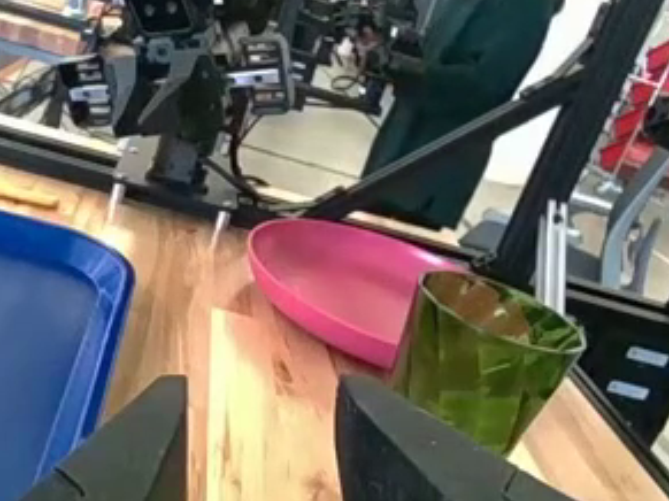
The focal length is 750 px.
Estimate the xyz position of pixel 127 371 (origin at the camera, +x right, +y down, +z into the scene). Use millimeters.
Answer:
(-126, 73, 438)

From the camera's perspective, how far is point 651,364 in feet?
2.869

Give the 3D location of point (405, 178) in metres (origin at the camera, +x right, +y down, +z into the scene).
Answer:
(0.067, -0.071, 0.768)

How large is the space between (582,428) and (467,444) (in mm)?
542

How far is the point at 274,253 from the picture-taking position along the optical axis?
2.180 feet

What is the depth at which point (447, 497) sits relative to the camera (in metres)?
0.072

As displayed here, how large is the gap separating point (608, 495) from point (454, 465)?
475mm

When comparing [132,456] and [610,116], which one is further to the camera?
[610,116]

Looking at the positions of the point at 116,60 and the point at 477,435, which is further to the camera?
the point at 116,60

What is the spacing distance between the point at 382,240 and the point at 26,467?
48.2 cm

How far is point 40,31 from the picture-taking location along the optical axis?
5.491 ft

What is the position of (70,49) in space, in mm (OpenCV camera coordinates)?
(-616, -471, 1677)

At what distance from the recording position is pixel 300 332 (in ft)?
1.879

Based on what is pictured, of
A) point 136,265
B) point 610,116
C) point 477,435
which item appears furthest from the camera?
point 610,116

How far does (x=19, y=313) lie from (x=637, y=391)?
2.281 feet

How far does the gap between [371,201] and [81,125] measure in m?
0.307

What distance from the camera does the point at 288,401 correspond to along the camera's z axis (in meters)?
0.473

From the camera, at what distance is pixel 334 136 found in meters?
3.958

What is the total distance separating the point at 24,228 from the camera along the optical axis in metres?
0.534

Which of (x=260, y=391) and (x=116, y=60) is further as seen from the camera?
(x=116, y=60)

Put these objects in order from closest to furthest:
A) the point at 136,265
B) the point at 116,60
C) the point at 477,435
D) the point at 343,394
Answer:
1. the point at 343,394
2. the point at 477,435
3. the point at 116,60
4. the point at 136,265

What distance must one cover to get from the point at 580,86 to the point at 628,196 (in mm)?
1632

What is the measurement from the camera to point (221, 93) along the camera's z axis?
56.5 centimetres
